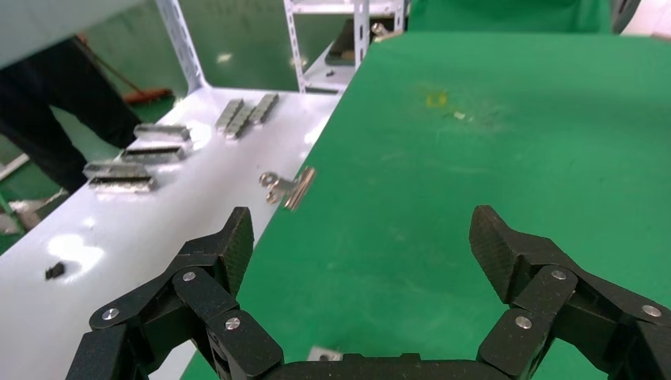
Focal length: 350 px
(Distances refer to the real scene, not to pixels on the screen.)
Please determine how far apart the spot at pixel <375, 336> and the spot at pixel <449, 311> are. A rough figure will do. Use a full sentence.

The segment joining the spot at pixel <375, 336> and the spot at pixel <449, 311> has a length of 0.07 m.

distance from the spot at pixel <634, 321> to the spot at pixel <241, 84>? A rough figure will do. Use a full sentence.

As the crow flies, the spot at pixel <634, 321> to the spot at pixel <241, 84> is 2.50 m.

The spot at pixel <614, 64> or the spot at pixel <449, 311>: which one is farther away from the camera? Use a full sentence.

Between the spot at pixel <614, 64> and the spot at pixel <449, 311>, the greater distance from the camera belongs to the spot at pixel <614, 64>.

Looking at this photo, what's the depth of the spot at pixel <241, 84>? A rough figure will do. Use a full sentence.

Measured from the camera, the spot at pixel <241, 84> is 2.35 m away.

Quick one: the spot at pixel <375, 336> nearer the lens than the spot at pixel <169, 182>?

Yes

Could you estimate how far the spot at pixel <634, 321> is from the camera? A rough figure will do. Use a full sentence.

The estimated depth of the spot at pixel <634, 321> from the camera is 0.09 m.

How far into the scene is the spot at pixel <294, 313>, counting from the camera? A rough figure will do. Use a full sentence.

The range from the camera to the spot at pixel <294, 313> is 0.32 m.

